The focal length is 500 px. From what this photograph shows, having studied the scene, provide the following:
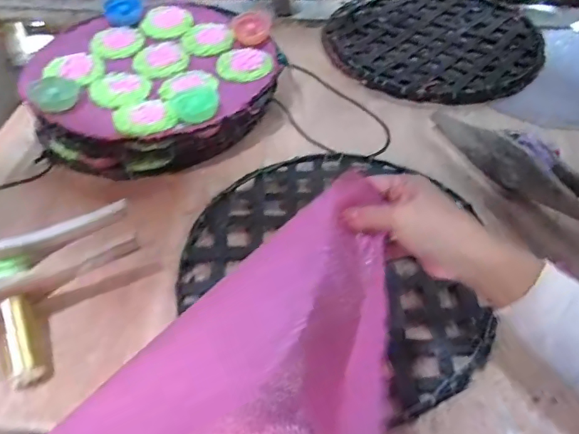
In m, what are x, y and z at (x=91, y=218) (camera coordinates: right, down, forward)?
(-0.210, 0.001, 0.552)

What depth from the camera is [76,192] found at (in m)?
0.68

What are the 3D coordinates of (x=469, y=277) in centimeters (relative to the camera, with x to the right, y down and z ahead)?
(13.6, 4.5, 36.8)

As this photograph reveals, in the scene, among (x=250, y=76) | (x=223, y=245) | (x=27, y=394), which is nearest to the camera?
(x=27, y=394)

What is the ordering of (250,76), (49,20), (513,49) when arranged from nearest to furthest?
(250,76) < (513,49) < (49,20)

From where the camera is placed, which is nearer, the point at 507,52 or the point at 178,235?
the point at 178,235

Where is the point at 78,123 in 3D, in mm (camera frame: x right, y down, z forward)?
(-270, -121, 665)

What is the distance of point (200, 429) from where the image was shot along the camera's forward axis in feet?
1.51

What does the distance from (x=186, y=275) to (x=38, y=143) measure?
0.34 metres

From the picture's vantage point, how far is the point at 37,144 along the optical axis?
0.75m

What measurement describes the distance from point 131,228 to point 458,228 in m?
0.42

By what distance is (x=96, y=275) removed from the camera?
0.60 meters

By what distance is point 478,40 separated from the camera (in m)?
0.85

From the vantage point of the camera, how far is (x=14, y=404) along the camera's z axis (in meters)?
0.51

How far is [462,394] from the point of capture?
1.540ft

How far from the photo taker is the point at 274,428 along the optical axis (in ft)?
1.53

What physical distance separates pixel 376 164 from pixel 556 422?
36.4 cm

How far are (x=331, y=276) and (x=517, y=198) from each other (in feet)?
1.07

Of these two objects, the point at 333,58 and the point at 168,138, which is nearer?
the point at 168,138

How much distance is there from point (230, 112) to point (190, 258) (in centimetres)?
20.8

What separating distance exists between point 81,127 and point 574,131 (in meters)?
0.69

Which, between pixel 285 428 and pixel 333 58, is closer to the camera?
pixel 285 428

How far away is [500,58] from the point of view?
31.27 inches
